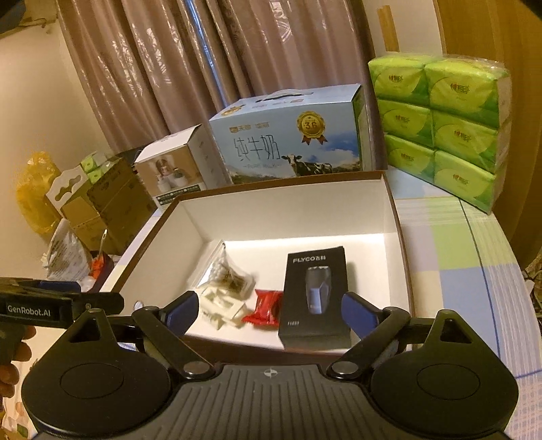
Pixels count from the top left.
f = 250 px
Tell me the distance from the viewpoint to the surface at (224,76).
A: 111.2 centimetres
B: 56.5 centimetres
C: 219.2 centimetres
A
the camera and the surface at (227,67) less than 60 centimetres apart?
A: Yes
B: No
B
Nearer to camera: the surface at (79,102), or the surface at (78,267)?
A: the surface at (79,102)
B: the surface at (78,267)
B
